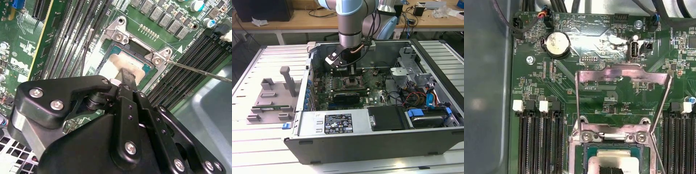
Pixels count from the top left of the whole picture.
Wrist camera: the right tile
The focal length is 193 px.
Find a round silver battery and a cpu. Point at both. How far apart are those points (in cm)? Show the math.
Round silver battery: at (556, 43), depth: about 16.4 cm
Cpu: at (612, 161), depth: about 16.1 cm
Gap across the image: about 11.0 cm
Depth gap = 16.4 - 16.1 = 0.3 cm
Straight-line distance = sqrt(gap across the image^2 + depth gap^2) = sqrt(11.0^2 + 0.3^2) = 11.0 cm
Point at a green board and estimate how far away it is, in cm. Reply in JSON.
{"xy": [605, 41], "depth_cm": 17.2}
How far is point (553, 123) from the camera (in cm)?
16.6
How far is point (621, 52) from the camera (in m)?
0.172
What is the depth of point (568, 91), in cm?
17.0
